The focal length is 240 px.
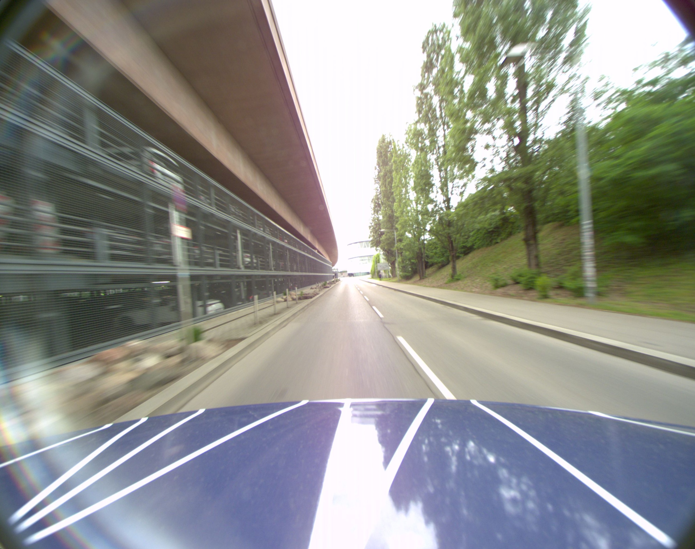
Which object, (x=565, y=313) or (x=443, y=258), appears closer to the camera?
(x=565, y=313)

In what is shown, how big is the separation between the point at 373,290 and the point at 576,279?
16.1 metres

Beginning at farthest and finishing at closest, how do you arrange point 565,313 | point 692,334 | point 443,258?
1. point 443,258
2. point 565,313
3. point 692,334

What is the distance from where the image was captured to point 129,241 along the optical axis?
6328 millimetres

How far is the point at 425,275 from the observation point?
107ft

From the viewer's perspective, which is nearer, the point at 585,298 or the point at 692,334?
the point at 692,334

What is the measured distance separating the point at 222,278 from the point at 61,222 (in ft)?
19.1

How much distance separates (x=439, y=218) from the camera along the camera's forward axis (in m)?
22.1

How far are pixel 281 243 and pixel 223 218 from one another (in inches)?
370

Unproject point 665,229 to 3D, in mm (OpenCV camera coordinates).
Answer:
(11619, -1737, 8956)

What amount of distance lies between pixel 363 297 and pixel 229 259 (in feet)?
30.8

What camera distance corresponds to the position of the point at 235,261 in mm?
12204

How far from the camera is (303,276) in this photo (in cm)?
2907

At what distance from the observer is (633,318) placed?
255 inches

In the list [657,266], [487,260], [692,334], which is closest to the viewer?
[692,334]

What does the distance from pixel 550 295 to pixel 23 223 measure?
55.0ft

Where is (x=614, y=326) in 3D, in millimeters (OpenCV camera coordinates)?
(6351, 1172, 5828)

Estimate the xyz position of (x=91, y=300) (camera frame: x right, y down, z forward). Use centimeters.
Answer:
(-565, 52, 536)

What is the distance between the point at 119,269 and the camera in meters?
6.21

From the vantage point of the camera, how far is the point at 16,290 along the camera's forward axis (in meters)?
4.29

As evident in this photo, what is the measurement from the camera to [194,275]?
8884 mm

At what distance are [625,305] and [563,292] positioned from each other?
112 inches
